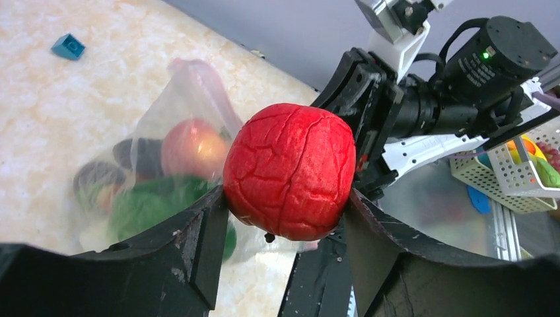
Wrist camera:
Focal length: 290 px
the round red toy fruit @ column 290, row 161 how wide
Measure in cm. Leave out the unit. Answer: 5.7
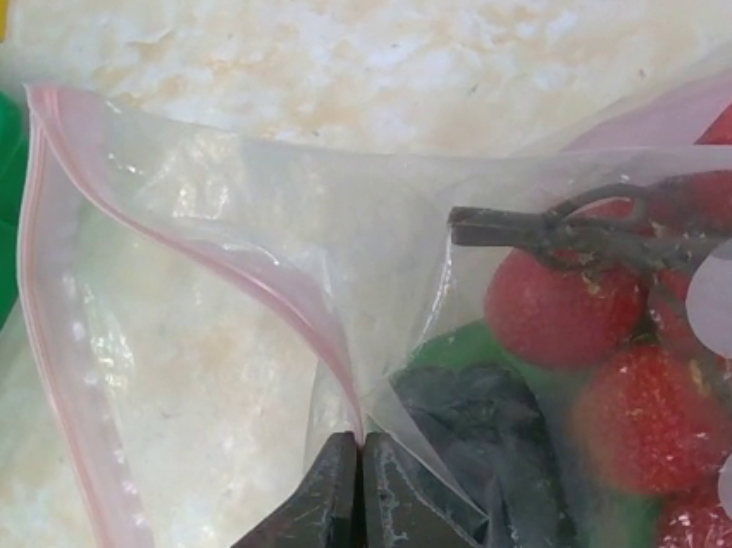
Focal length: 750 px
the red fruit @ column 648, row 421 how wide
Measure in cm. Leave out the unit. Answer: 3.2
